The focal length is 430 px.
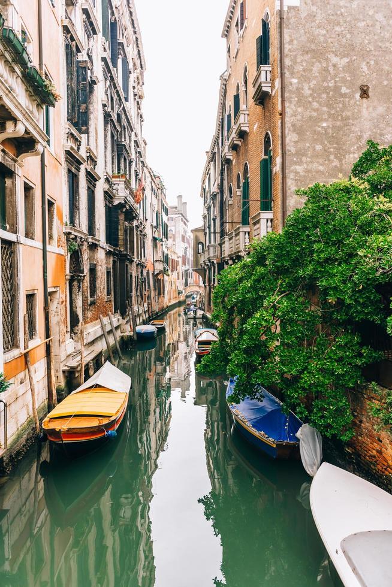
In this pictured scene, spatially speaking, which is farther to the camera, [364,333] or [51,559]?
[364,333]

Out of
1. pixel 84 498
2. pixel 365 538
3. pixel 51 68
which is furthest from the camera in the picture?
pixel 51 68

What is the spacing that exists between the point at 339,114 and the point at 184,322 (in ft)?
82.8

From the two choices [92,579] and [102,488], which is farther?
[102,488]

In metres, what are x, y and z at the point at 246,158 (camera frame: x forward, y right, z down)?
(14.05, 1.63, -4.39)

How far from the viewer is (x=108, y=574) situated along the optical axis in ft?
16.7

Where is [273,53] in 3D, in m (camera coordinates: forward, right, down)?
(10.43, 1.86, -5.78)

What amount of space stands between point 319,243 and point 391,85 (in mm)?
6681

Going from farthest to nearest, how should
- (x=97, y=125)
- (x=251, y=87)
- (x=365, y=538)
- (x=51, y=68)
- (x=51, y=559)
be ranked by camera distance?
(x=97, y=125) → (x=251, y=87) → (x=51, y=68) → (x=51, y=559) → (x=365, y=538)

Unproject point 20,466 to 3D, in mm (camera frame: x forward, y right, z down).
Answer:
(7191, -2913, 2873)

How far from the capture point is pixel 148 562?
5.27 meters

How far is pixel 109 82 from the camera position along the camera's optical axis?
1755 centimetres

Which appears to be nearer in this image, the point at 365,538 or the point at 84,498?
the point at 365,538

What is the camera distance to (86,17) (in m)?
14.2

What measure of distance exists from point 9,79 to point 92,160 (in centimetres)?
884

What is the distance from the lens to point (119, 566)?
17.2 ft

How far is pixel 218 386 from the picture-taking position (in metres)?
13.7

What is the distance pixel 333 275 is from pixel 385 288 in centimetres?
96

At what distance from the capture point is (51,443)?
7426 mm

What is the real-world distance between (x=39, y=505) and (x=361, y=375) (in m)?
5.13

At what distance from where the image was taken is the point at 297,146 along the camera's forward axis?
10148 millimetres

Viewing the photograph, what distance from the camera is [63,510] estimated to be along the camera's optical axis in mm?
6434

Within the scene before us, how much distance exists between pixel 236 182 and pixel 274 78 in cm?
591
